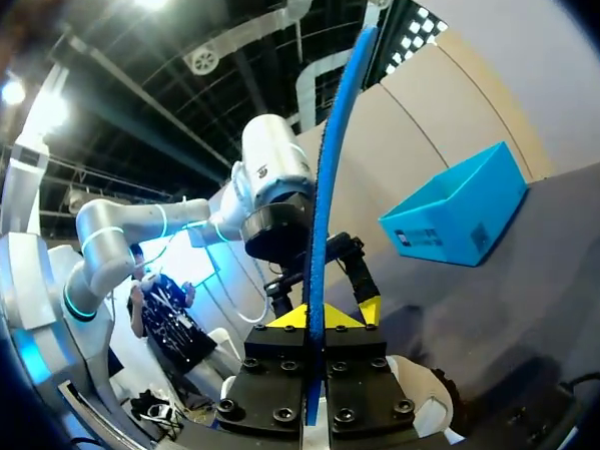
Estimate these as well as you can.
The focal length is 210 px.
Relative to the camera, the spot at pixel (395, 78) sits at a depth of 158 centimetres.
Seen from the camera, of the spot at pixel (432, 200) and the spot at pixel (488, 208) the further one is the spot at pixel (432, 200).
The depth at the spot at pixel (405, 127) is 171 centimetres.
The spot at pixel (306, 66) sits 420 centimetres from the camera.
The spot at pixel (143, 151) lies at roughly 377 centimetres from the camera.
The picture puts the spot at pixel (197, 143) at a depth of 498 centimetres.
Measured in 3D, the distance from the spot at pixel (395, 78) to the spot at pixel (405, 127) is 55 centimetres.
